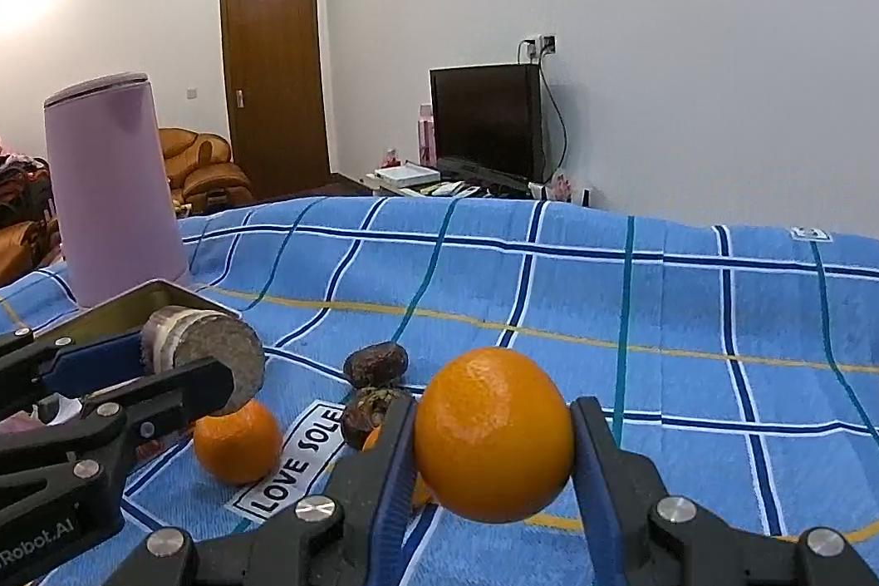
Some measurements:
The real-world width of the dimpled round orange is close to 3 centimeters.
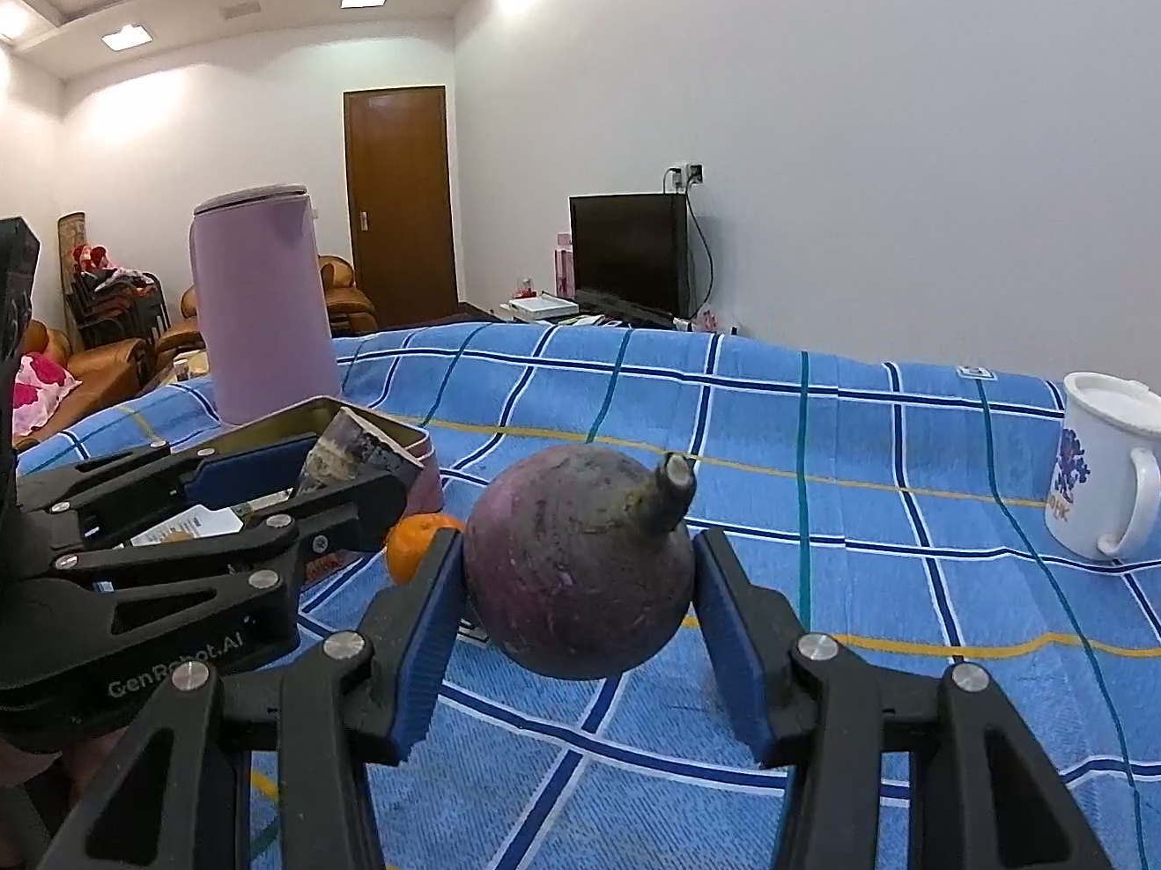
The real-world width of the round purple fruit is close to 5 centimeters.
